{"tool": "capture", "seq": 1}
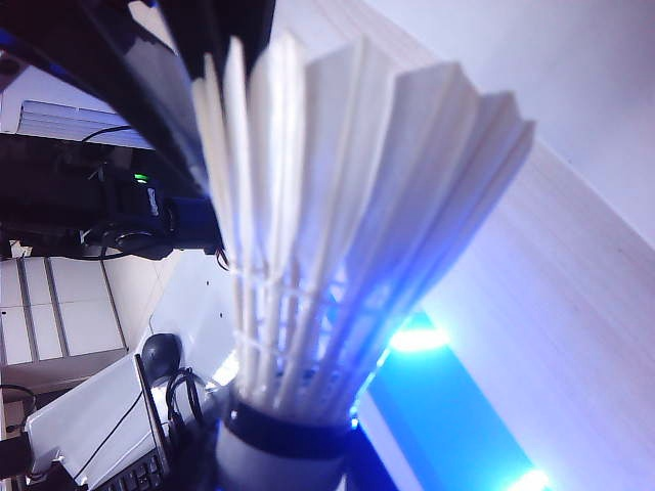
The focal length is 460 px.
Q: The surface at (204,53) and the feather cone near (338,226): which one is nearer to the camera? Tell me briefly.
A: The feather cone near (338,226).
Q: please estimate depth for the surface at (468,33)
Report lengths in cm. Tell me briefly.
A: Roughly 25.2 centimeters from the viewpoint.
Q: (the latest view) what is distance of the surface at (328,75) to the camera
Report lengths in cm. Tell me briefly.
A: About 6.6 centimeters from the camera.
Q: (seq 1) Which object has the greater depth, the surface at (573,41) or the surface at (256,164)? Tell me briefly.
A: It's the surface at (573,41).
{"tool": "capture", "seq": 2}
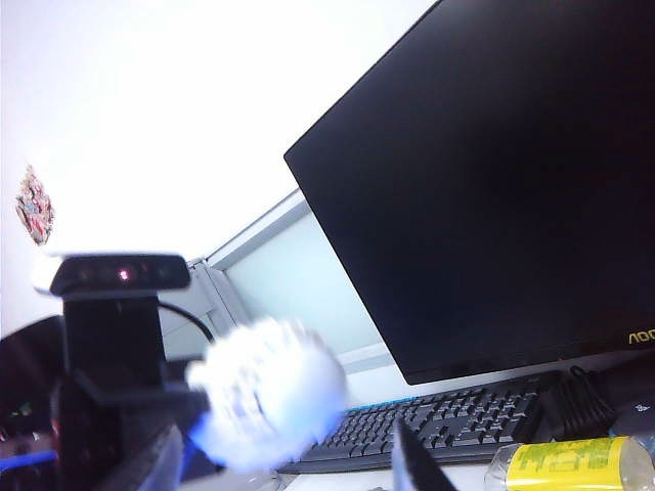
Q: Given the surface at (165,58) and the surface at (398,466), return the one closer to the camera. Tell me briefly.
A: The surface at (398,466) sits closer.
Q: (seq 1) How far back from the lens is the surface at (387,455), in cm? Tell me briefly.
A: I'd say 37.8 centimeters.
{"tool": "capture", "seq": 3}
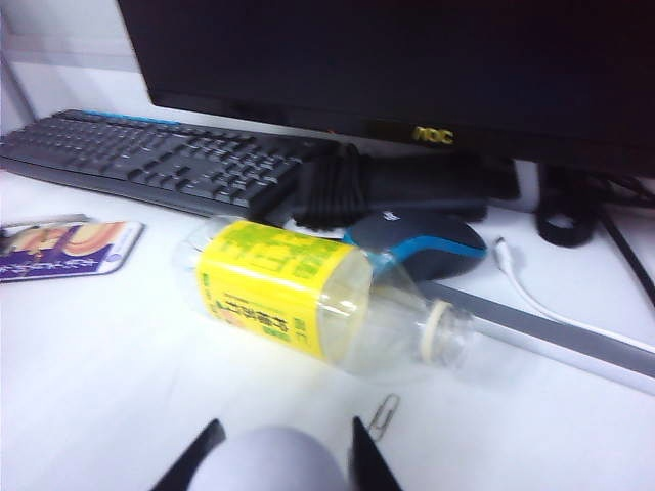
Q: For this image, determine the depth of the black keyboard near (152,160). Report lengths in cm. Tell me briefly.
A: Looks like 45.6 centimeters.
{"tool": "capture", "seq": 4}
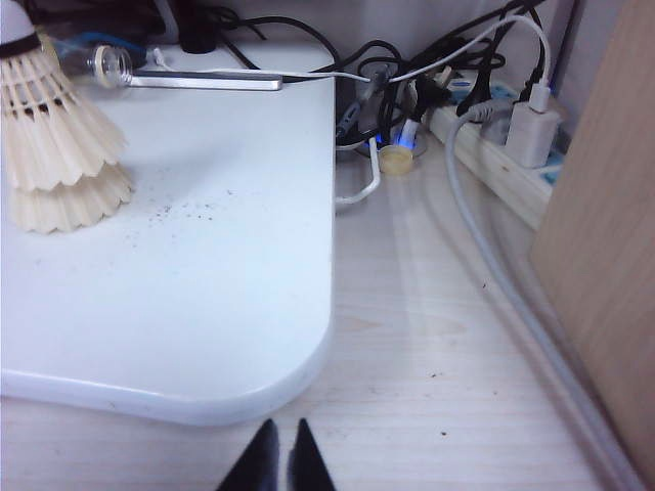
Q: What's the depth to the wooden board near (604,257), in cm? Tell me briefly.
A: It's 23.5 centimeters away.
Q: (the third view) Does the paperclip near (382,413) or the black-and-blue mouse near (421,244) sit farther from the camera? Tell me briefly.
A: The black-and-blue mouse is more distant.
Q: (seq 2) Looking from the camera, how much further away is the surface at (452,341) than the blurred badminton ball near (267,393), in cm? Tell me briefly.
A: The surface at (452,341) sits 32.7 centimeters further back.
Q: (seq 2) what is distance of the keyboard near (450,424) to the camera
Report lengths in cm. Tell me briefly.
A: It's about 54.0 centimeters away.
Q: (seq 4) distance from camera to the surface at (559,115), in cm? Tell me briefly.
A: Close to 33.9 centimeters.
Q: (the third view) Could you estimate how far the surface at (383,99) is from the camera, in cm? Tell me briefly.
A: About 28.3 centimeters.
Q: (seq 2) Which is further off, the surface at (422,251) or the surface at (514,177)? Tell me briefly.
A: Looks like the surface at (422,251).
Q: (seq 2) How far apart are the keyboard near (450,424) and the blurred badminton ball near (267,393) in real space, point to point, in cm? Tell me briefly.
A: I get 43.3 centimeters.
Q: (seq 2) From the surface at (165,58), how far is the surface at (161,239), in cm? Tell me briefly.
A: Somewhere around 40.3 centimeters.
